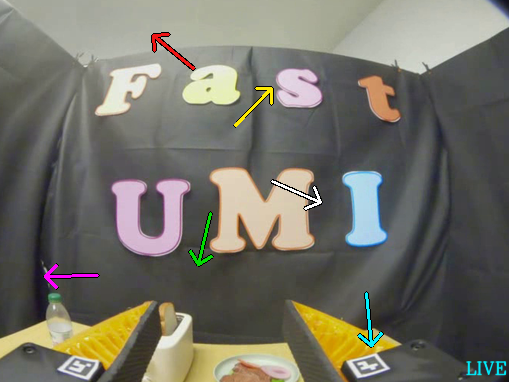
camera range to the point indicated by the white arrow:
83.1 cm
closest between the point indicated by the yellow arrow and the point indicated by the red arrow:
the point indicated by the yellow arrow
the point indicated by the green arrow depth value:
76.5 cm
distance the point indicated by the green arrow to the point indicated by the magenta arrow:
67.3 cm
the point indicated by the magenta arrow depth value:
68.2 cm
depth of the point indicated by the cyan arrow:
8.1 cm
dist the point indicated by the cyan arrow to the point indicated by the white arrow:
76.9 cm
